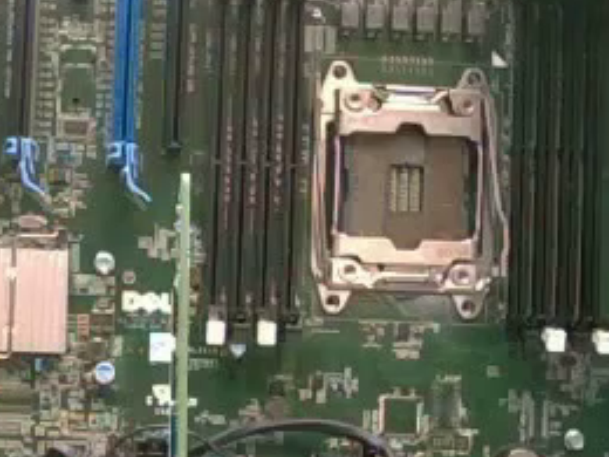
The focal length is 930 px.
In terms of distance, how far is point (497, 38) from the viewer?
0.415m

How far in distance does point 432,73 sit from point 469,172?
4.4 cm

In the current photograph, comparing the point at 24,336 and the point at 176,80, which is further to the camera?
the point at 176,80

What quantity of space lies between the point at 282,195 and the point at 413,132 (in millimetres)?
61

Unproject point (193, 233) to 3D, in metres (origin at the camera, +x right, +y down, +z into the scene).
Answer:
(-0.045, 0.002, 0.373)

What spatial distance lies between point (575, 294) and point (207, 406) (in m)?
0.158

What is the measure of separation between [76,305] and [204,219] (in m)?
0.063

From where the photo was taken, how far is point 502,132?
0.406 meters

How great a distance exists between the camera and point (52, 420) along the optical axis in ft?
1.157

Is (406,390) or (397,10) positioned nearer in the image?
(406,390)

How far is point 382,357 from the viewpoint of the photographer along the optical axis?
0.383 m

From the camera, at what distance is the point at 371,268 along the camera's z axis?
0.387 metres

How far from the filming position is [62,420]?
354mm

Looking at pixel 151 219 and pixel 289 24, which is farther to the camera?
pixel 289 24

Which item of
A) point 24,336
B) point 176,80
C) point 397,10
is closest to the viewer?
point 24,336

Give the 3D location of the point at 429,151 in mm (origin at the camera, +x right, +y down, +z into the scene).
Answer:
(50, -31, 399)

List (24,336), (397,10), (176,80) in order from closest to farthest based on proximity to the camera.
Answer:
(24,336)
(176,80)
(397,10)

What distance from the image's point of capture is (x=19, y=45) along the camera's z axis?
1.224 ft

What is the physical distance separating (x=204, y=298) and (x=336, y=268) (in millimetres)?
55

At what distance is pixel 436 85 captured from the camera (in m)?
0.405

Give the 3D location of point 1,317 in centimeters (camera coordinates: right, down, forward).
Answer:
(-11.9, 3.5, 35.0)

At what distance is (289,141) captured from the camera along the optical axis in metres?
0.386

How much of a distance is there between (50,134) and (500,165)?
185 mm
